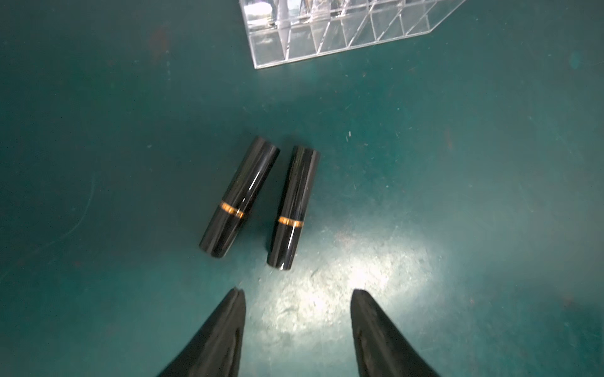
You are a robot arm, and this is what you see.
Query: Need to know how long the glossy black lipstick tube at (236,204) is before moving on. In inches, please. Round it.
Result: 3
